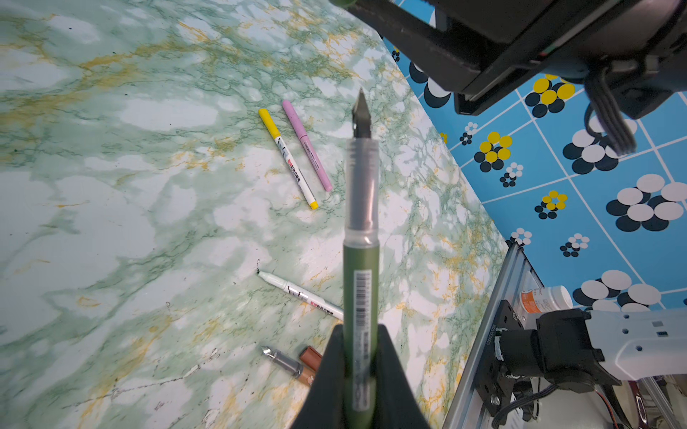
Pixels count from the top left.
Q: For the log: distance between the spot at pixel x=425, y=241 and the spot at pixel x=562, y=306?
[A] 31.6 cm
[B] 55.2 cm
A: [A]
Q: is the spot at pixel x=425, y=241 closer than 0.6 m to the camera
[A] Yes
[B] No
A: [A]
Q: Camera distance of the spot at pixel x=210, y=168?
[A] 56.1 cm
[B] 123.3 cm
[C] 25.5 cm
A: [C]
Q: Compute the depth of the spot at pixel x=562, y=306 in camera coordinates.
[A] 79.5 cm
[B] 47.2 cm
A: [B]
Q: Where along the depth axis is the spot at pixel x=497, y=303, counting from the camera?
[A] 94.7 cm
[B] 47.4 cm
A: [B]
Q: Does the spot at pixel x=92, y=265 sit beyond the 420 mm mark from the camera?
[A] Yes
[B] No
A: [B]
